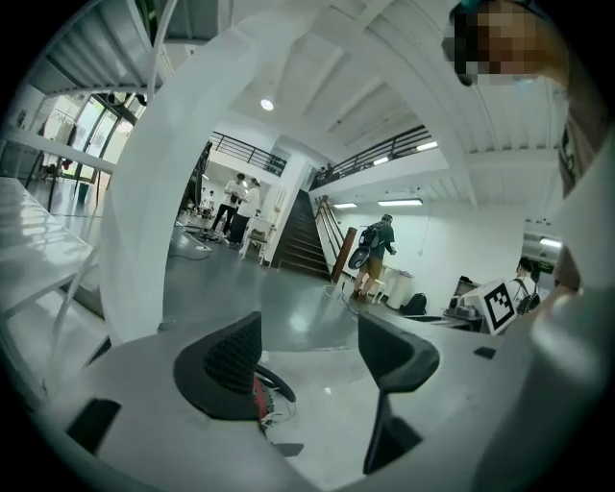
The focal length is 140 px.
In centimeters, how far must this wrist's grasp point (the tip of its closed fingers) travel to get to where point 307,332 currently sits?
116.8

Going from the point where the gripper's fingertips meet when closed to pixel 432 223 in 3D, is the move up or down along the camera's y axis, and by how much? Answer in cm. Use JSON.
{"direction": "up", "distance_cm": 50.8}

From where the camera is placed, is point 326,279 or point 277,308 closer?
point 277,308

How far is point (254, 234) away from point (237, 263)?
0.67 m

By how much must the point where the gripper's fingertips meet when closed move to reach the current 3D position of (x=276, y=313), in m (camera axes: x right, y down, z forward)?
(-0.306, 0.554, 1.071)

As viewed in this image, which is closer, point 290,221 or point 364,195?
point 290,221

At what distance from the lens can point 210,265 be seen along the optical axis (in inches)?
59.94

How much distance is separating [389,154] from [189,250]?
4182mm

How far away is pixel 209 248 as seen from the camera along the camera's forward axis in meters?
2.02

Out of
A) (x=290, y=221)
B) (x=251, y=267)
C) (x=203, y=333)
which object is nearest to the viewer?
(x=203, y=333)

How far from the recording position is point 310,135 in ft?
17.88

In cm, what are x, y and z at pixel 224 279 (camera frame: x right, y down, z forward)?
(-90.8, 36.7, 138.1)

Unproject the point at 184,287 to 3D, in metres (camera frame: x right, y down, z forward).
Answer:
(-1.015, 0.349, 0.924)

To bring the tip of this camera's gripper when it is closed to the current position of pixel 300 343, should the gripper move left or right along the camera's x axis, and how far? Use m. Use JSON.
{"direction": "left", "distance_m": 0.079}

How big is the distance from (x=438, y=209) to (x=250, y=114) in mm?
7367

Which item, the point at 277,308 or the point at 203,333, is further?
the point at 277,308

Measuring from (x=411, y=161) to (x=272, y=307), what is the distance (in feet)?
9.89

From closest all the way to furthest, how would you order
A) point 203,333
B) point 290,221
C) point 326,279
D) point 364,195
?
point 203,333 → point 290,221 → point 326,279 → point 364,195

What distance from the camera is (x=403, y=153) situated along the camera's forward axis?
8.640 feet

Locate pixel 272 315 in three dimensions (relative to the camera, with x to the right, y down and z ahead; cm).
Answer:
(-32.0, 60.2, 113.2)

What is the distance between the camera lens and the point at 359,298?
2.42 metres

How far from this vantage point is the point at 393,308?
2.50 metres

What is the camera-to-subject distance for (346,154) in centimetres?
611.0

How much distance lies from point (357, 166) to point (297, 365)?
179.09 inches

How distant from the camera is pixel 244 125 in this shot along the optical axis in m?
4.79

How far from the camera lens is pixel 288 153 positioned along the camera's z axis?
616.1 centimetres

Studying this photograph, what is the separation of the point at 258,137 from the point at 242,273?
6207mm
